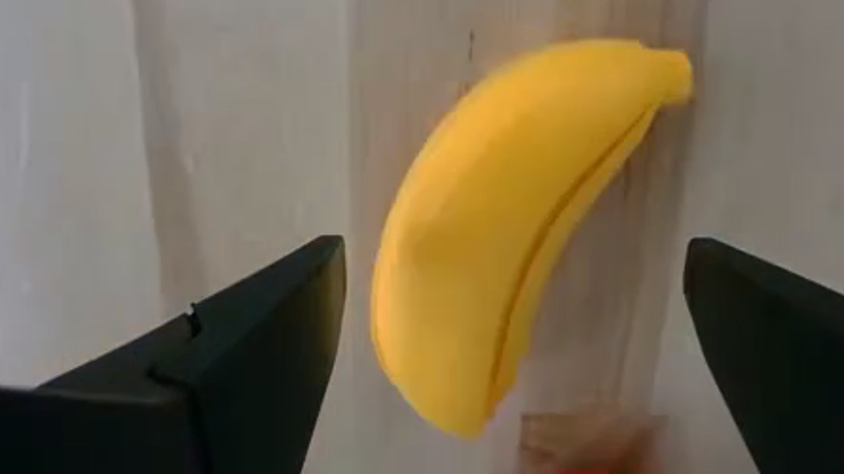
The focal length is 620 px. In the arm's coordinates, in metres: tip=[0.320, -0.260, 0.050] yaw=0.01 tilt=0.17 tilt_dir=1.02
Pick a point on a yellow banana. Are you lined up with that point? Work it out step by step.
Yellow banana: at (505, 226)
Spot straight below the gripper: (503, 231)
Offset right in the image ≈ 0.000 m
Offset up in the image ≈ 0.001 m
Image right, in the arm's axes = (cos(yaw), sin(yaw)) = (cos(0.01), sin(0.01)) = (1.000, 0.010)
Image up, in the arm's axes = (-sin(yaw), cos(yaw)) = (-0.010, 1.000)
Move = offset right * image right + offset up * image up = 0.000 * (1.000, 0.010) + 0.001 * (-0.010, 1.000) = (0.000, 0.001) m
Goal = tip + move = (0.320, -0.260) + (0.000, 0.001) = (0.320, -0.259) m
Distance to move = sqrt(0.000^2 + 0.001^2) = 0.001 m
Lined up (within 0.02 m)? 0.001 < 0.02, so yes
